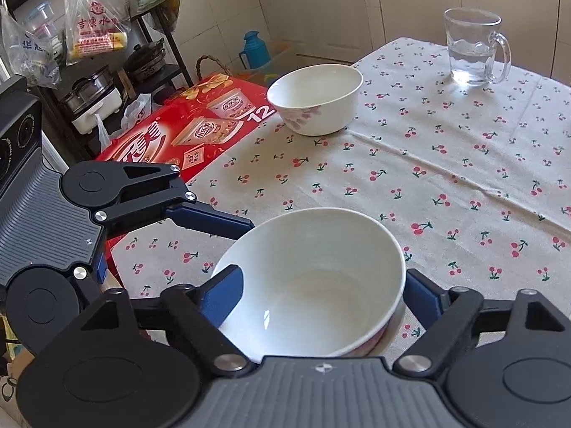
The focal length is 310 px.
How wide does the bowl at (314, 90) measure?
89 millimetres

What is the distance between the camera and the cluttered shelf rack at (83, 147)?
971 millimetres

